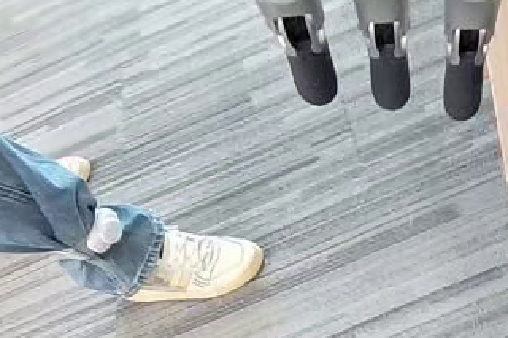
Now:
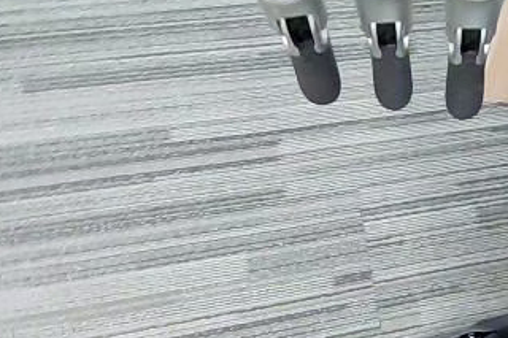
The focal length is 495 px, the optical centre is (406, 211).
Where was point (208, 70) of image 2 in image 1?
[284, 287]
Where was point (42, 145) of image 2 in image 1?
out of view
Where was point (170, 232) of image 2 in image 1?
out of view
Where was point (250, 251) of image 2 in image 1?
out of view
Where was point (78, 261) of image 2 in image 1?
out of view
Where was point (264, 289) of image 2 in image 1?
out of view
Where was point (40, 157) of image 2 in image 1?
out of view
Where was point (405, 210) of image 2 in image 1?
out of view
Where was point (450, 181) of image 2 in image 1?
out of view
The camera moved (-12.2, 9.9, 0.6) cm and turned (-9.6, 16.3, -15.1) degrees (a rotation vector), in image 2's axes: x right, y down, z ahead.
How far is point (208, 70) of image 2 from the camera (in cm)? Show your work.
Same point in image 1: (284, 287)
Lens distortion: small
Corrected for the turn = (284, 287) rotated by (9.6, -16.3, 15.1) degrees = (114, 150)
Shift in x = 114 − 208 = -94 px
Pixels from centre = 114 − 406 = -292 px
Depth = (focal length × move right − pixels from centre × move ahead) ÷ shift = (495 × (-12.2) − (-292) × 0.6) ÷ (-94) = (-6039 − (-175.2)) ÷ (-94) = -5863.8 ÷ (-94) = 62.4 cm
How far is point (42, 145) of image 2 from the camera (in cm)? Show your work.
Same point in image 1: out of view, so can't triangulate
Estimated depth ≈ 56.8 cm
